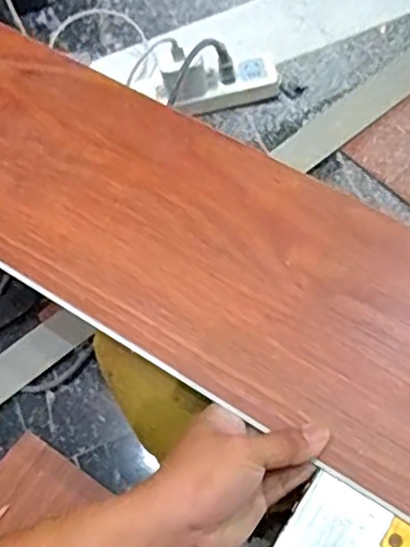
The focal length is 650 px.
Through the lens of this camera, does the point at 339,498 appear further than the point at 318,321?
No

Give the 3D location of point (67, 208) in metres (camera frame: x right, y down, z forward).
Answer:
(-0.108, -0.050, 0.533)

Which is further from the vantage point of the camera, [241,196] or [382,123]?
[382,123]

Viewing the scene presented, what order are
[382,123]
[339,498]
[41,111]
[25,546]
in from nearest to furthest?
[25,546] < [339,498] < [41,111] < [382,123]

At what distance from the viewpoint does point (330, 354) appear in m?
0.442

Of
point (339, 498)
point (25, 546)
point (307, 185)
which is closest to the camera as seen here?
point (25, 546)

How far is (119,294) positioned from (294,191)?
156 mm

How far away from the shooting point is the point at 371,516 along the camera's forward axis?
398 millimetres

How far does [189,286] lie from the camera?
1.595 feet

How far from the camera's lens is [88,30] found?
1.014 metres

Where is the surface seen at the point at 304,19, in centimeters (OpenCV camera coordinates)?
(14.6, -36.2, 96.5)

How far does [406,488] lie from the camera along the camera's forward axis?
0.399m

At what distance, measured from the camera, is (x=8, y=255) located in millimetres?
524

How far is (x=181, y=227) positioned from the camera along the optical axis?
50.8 cm

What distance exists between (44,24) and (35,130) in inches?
21.28

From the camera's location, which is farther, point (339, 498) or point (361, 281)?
point (361, 281)

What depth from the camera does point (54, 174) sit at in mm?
546

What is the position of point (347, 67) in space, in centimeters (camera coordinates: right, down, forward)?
(20.0, -28.4, 92.2)

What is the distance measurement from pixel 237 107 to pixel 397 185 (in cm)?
24.3

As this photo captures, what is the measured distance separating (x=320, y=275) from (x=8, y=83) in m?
0.328

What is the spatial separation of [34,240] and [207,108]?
17.49 inches

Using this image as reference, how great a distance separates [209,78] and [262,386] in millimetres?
570

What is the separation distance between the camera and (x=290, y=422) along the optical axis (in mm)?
427
